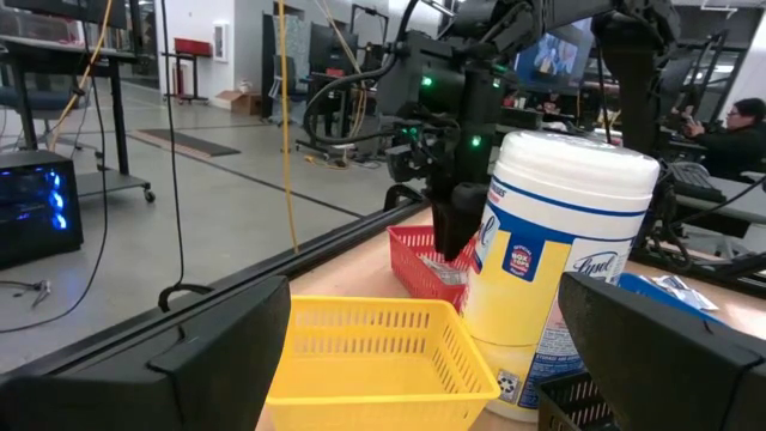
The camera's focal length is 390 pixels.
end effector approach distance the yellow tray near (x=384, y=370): 7 in
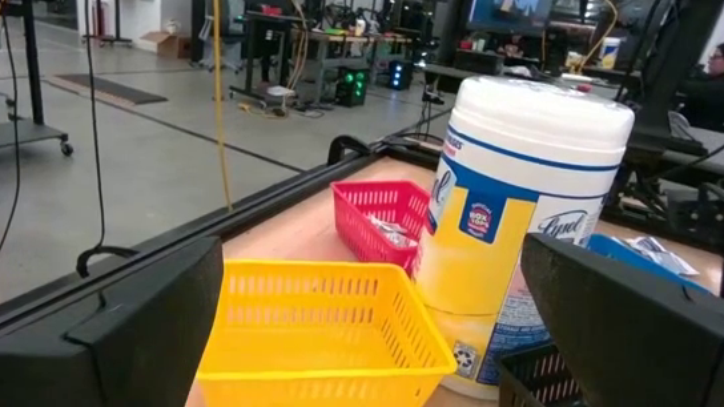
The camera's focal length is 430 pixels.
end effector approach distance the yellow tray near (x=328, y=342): 7 in
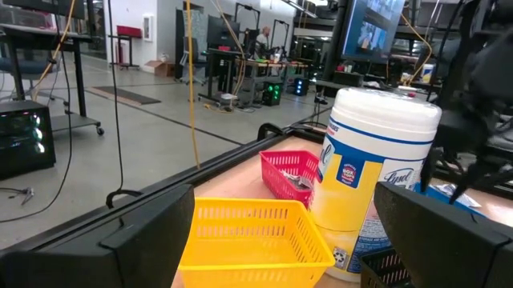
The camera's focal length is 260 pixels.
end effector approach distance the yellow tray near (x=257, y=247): 7 in
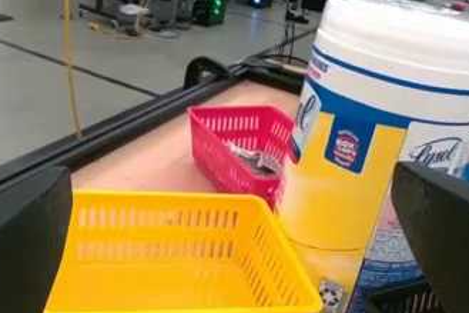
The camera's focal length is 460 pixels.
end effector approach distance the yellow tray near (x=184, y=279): 7 in
